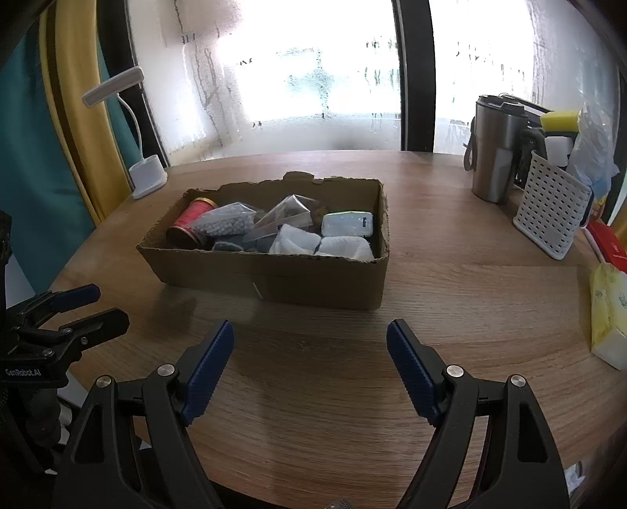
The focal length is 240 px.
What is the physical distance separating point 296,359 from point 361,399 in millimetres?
63

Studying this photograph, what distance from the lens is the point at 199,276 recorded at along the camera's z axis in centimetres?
22.5

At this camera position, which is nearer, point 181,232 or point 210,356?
point 210,356

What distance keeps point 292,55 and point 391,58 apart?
226 millimetres

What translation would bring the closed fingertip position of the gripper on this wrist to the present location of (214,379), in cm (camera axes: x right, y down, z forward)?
(-4.0, 1.3, -4.7)

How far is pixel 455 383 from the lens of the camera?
0.207ft

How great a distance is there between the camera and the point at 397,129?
50.8 cm

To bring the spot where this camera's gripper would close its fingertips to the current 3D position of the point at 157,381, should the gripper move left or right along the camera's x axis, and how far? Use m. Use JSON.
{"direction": "left", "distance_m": 0.053}

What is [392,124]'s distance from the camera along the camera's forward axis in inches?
19.82

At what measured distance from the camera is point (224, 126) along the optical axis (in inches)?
22.68

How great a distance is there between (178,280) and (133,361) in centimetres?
11.0

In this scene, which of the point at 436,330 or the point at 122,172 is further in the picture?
the point at 122,172

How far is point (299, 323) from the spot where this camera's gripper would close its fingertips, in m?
0.088

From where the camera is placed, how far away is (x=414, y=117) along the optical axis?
17.22 inches

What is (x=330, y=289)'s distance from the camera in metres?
0.196

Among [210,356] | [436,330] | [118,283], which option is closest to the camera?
[210,356]

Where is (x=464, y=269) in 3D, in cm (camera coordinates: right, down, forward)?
(16.8, 1.4, 22.7)

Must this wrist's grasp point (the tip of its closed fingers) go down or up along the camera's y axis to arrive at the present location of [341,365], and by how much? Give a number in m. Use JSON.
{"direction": "down", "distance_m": 0.051}

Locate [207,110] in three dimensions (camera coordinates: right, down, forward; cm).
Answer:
(-29.1, -41.0, 54.7)

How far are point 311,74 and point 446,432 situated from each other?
621mm

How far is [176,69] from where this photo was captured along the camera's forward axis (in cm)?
45.5

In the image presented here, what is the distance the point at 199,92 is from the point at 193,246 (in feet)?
1.765

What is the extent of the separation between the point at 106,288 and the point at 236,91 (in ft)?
1.775

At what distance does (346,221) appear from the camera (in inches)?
8.60

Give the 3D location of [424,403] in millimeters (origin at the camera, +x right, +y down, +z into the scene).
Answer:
(40, 51, 67)

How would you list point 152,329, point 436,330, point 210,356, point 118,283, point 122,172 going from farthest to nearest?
point 122,172 > point 118,283 > point 152,329 > point 436,330 > point 210,356
